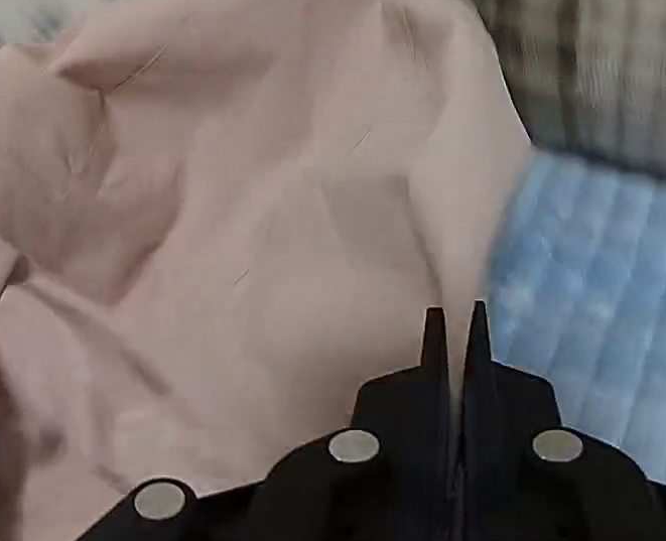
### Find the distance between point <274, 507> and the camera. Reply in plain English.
In this image, the depth of point <274, 507> is roughly 7.2 centimeters.

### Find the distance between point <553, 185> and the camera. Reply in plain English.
In this image, the depth of point <553, 185> is roughly 24.8 centimeters.

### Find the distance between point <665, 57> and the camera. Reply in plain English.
In this image, the depth of point <665, 57> is roughly 20.0 centimeters.

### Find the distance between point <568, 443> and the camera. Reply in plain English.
In this image, the depth of point <568, 443> is roughly 7.8 centimeters.

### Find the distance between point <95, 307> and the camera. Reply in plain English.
In this image, the depth of point <95, 307> is roughly 19.3 centimeters.

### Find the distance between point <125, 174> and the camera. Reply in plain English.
In this image, the depth of point <125, 174> is roughly 19.6 centimeters.

